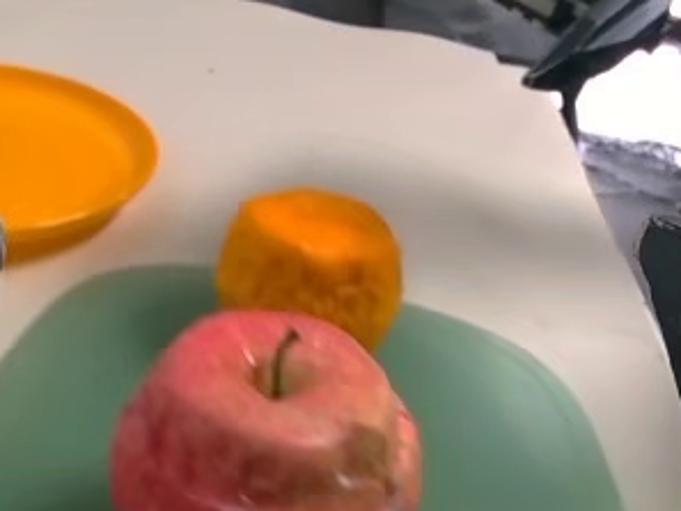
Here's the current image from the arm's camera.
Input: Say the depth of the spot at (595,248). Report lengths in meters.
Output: 0.477 meters
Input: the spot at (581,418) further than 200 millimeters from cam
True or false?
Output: true
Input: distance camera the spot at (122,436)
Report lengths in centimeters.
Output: 22.4 centimeters
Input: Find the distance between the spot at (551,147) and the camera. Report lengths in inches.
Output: 23.8 inches
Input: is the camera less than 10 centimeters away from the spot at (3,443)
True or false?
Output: false
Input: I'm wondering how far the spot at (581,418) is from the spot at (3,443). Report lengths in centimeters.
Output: 20.6 centimeters
